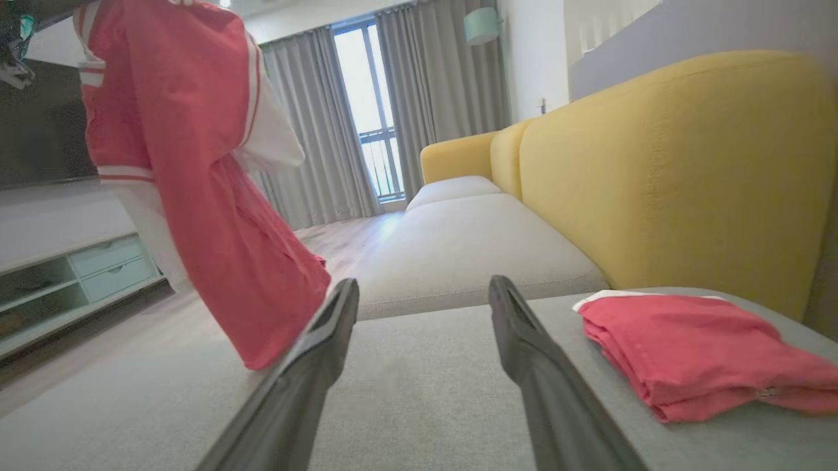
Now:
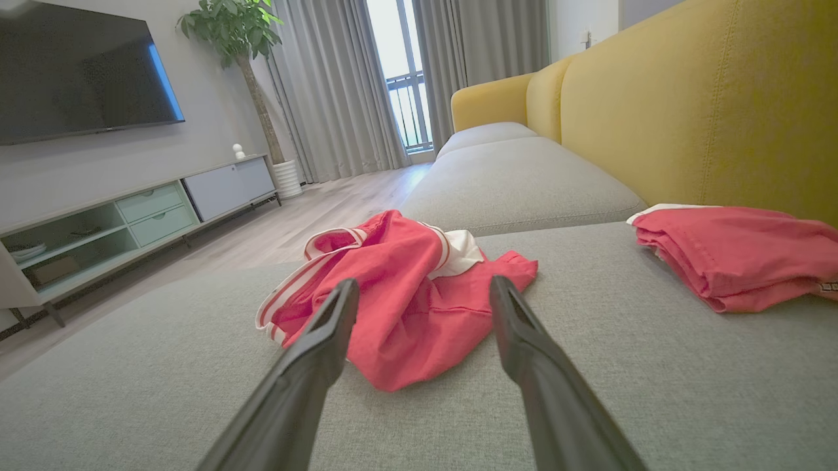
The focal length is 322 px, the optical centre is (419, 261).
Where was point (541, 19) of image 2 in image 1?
[501, 84]
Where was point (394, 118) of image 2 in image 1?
[367, 169]
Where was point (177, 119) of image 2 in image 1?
hidden
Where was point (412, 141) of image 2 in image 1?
[385, 191]
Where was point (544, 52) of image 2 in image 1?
[505, 111]
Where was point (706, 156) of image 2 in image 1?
[649, 229]
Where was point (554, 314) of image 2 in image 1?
[499, 424]
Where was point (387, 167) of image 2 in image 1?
[360, 215]
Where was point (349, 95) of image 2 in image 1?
[323, 147]
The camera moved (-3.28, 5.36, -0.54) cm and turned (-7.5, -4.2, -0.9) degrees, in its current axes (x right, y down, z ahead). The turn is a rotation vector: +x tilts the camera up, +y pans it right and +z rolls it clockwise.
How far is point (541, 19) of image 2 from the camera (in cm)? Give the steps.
In image 1: (501, 84)
Lens distortion: small
With the camera's turn undone = (501, 84) rotated by (7.5, 4.2, 0.9) degrees = (539, 21)
Disparity in x = 539 - 541 = -2 px, too small to triangulate
Depth ≈ 303.4 cm
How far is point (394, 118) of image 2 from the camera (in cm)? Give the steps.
In image 1: (367, 169)
Lens distortion: small
With the camera's turn undone = (367, 169) rotated by (7.5, 4.2, 0.9) degrees = (391, 122)
Disparity in y = 122 - 118 = 4 px, too small to triangulate
Depth ≈ 366.7 cm
